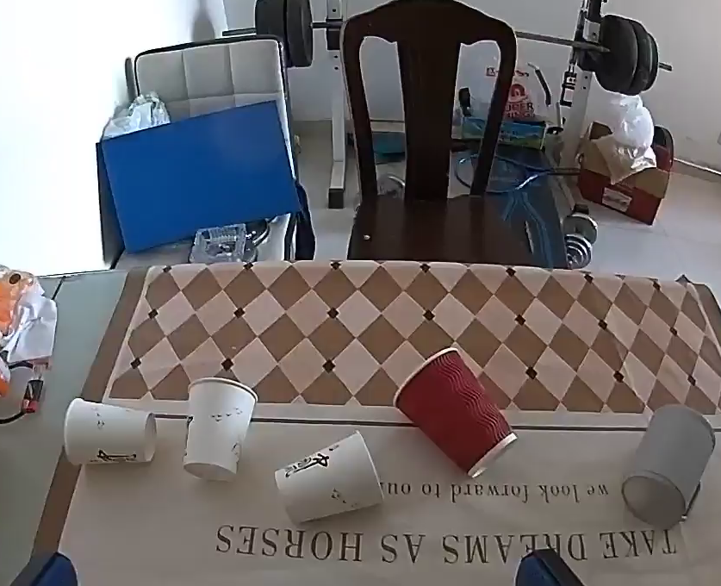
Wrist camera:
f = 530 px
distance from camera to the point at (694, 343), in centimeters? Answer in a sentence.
The estimated depth of the point at (694, 343) from the camera is 65.6 centimeters.
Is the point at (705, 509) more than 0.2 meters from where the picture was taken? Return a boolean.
True
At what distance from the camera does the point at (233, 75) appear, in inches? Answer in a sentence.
The range from the camera to the point at (233, 75) is 50.5 inches.
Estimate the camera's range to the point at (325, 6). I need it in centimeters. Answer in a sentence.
Relative to the camera, the point at (325, 6) sits at a depth of 199.9 centimeters.
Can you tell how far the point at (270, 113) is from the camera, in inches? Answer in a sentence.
The point at (270, 113) appears at a camera distance of 49.0 inches.
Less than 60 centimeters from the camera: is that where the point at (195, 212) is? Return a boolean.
False
